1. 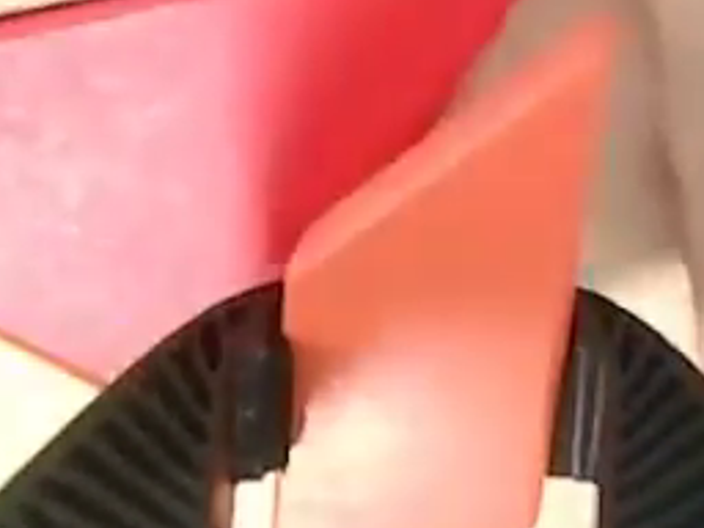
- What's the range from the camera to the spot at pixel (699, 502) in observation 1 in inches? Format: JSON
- {"value_in": 3.8}
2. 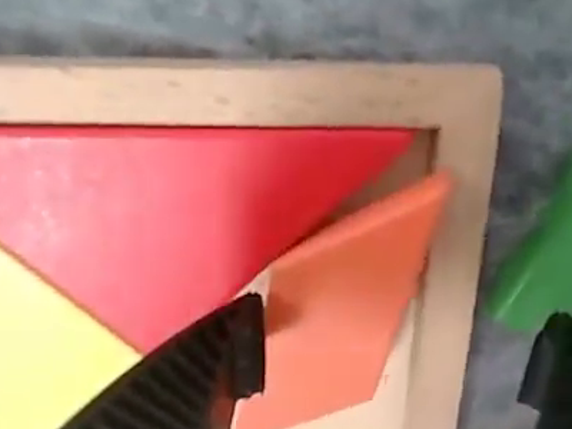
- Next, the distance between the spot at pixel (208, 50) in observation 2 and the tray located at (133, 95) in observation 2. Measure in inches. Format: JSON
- {"value_in": 0.6}
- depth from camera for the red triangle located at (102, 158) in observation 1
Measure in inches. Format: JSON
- {"value_in": 5.0}
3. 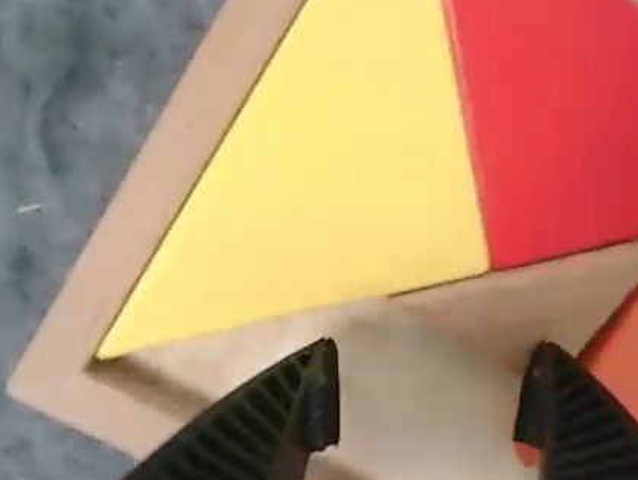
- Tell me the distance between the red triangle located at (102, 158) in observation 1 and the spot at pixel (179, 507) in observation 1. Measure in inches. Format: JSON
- {"value_in": 1.7}
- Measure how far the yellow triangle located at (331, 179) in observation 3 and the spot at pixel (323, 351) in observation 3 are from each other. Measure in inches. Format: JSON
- {"value_in": 1.1}
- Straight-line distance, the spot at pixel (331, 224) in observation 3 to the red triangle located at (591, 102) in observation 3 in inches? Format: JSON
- {"value_in": 1.9}
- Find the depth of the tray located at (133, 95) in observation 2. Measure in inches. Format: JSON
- {"value_in": 4.5}
